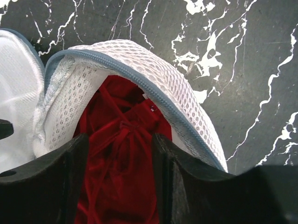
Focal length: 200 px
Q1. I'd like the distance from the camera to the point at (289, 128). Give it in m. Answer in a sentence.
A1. From where the picture was taken, the point at (289, 128) is about 0.198 m away.

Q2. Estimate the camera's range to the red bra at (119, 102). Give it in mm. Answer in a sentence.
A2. The red bra at (119, 102) lies at roughly 171 mm from the camera.

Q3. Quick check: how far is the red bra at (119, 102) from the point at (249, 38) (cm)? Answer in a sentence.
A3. Measured in 3D, the distance from the red bra at (119, 102) to the point at (249, 38) is 13.0 cm.

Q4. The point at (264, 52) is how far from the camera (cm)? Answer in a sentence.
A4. Relative to the camera, the point at (264, 52) sits at a depth of 19.0 cm.

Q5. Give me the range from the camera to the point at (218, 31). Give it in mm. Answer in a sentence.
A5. In this image, the depth of the point at (218, 31) is roughly 190 mm.

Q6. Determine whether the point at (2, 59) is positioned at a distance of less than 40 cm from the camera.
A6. yes

